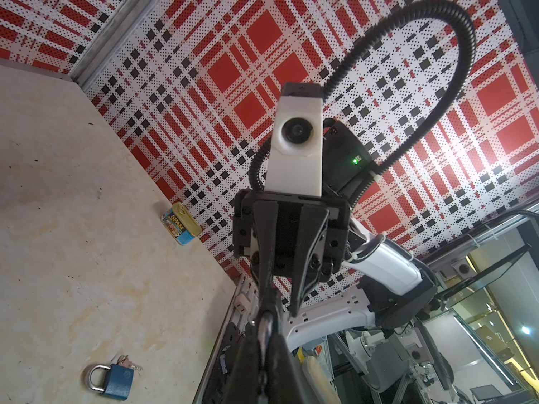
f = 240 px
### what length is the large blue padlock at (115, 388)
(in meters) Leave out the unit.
0.064

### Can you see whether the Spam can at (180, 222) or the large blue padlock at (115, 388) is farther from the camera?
Spam can

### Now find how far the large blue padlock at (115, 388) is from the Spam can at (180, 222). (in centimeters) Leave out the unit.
35.5

